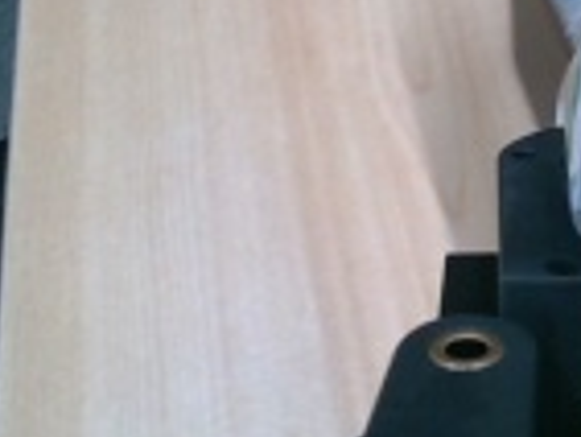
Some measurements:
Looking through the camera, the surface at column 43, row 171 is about 29.0 cm away.
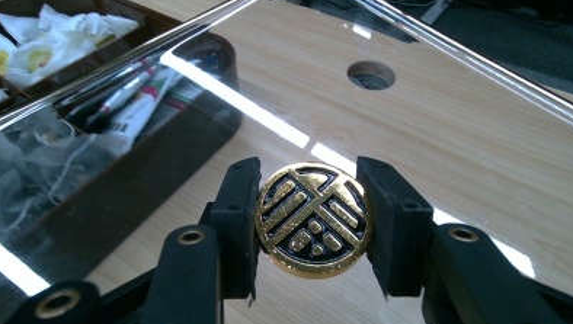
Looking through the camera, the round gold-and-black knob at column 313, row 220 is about 8.7 cm away.
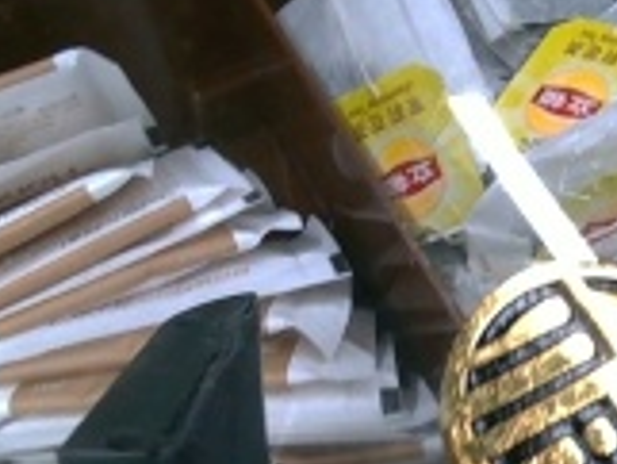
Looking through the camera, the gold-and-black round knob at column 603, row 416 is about 8.5 cm away.
